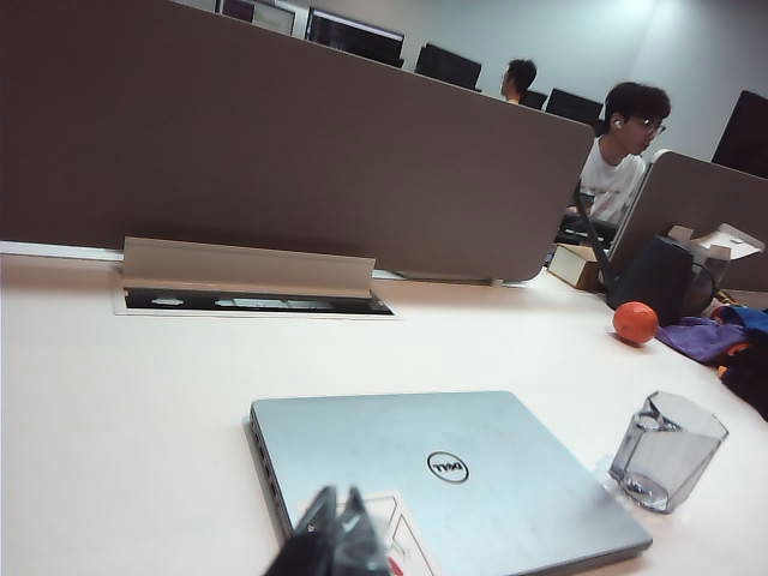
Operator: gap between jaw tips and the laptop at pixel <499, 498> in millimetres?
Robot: 436 mm
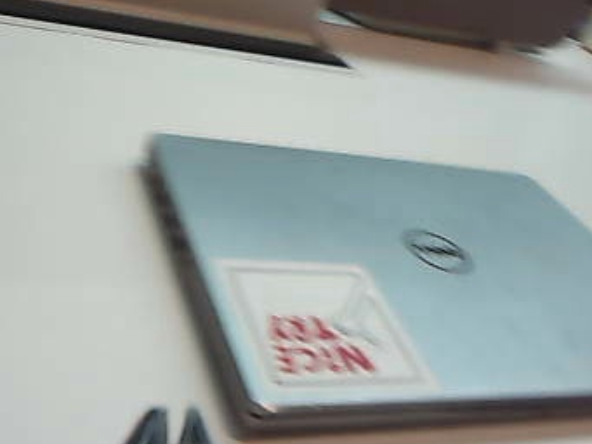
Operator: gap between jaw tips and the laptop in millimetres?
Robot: 337 mm
